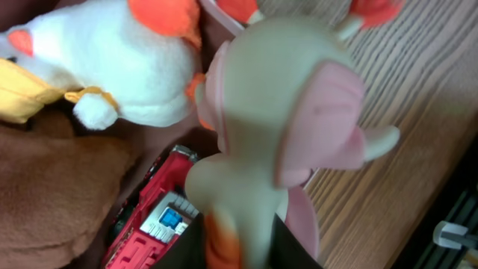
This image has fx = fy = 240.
Does the end effector need a leftward or rightward shift to align with the brown plush at 63,170? Answer in a sentence.
To line up with the brown plush at 63,170, the gripper must shift left.
Does the end effector need a leftward or rightward shift to align with the red toy fire truck? Answer in a sentence.
To line up with the red toy fire truck, the gripper must shift left.
If the gripper moves 0.79 inches in the direction it points, is it still short of the red toy fire truck, or not? (Y/N)
Y
